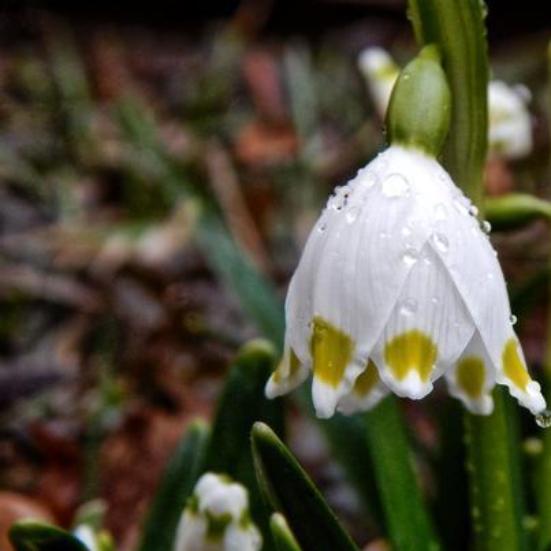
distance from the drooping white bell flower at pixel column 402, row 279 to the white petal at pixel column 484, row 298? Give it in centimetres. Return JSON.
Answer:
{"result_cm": 0.8}
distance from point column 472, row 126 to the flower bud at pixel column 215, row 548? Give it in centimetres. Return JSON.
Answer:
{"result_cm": 4.9}
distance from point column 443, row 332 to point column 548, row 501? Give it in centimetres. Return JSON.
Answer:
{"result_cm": 5.4}
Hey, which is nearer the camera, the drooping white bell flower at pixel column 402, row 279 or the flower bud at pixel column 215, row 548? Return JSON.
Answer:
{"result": "drooping white bell flower"}
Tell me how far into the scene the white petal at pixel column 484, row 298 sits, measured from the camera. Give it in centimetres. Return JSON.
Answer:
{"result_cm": 14.1}
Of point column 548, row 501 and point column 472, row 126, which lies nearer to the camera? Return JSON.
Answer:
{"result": "point column 472, row 126"}
